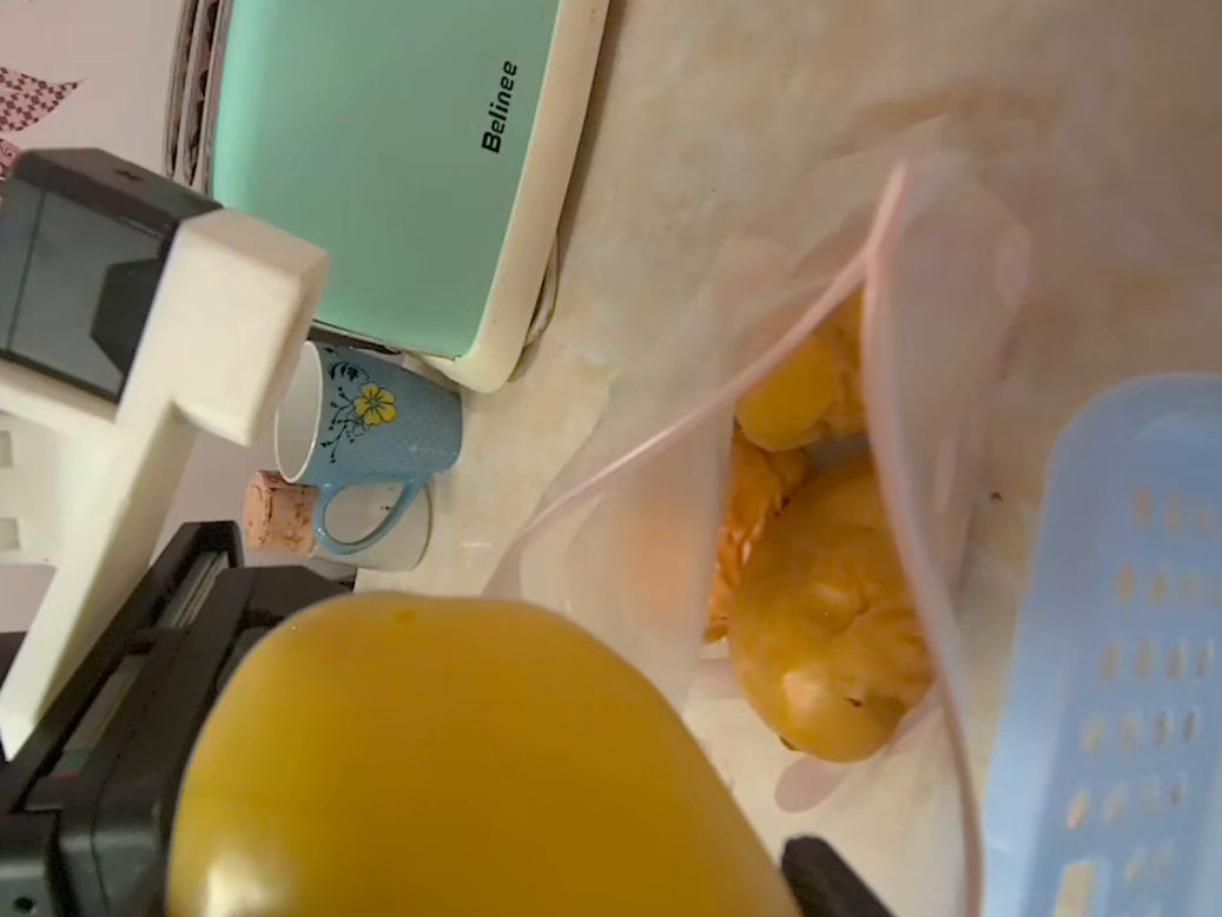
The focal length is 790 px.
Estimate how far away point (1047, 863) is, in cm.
16.0
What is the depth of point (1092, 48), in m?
0.24
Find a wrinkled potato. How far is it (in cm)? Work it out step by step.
Position in the image: (830, 652)
Opposite edges: (730, 645), (909, 593)
Size in pixels = √((909 - 730)² + (645 - 593)²) = 186 px
Actual size ≈ 5.3 cm
Depth = focal length · actual size / size in pixels = 790 · 5.3 / 186 = 22.5 cm
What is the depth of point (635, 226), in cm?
40.0
